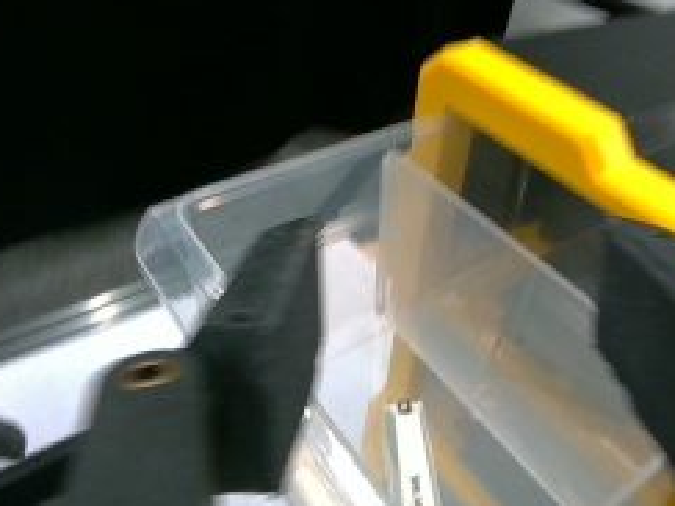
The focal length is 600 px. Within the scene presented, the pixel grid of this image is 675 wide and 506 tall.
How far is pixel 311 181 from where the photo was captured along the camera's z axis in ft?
0.583

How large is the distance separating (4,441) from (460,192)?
0.267 meters

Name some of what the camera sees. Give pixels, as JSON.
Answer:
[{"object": "clear drawer", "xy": [491, 311]}, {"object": "small white strip", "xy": [416, 476]}]

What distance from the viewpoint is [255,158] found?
5.707ft

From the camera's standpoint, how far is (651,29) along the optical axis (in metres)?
0.220

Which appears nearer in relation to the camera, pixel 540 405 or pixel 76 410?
pixel 540 405

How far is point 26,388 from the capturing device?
468 millimetres

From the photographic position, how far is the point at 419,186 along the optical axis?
7.02 inches

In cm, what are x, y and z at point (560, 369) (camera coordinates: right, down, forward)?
(6.0, 3.1, 15.7)

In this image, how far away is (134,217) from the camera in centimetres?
163.0

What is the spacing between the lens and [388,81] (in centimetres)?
183.4

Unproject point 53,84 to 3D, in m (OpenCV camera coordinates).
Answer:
(-0.564, -0.342, 1.267)

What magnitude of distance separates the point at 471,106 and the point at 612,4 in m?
1.086

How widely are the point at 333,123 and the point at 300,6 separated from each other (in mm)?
400

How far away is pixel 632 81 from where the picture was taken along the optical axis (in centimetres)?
17.8

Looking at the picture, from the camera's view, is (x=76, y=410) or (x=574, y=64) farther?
(x=76, y=410)

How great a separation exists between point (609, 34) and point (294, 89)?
1.484 m
